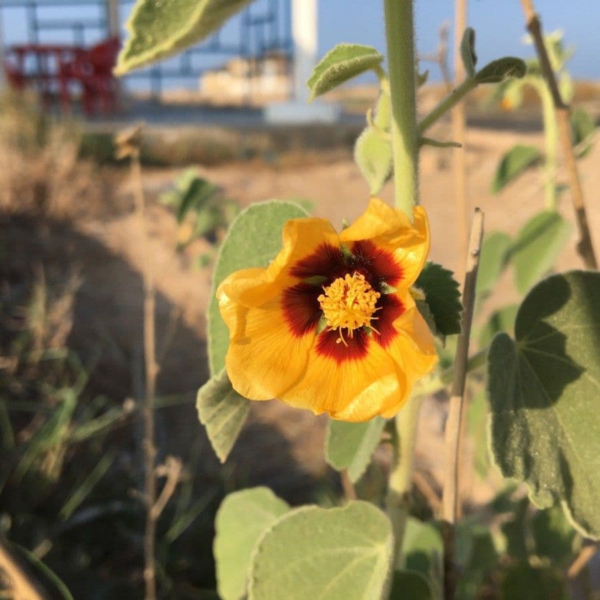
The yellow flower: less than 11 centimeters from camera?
No.
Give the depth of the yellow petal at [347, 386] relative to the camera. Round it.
About 22 centimeters.
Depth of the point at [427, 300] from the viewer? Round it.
About 22 centimeters.
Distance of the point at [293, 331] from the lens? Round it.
About 23 centimeters.
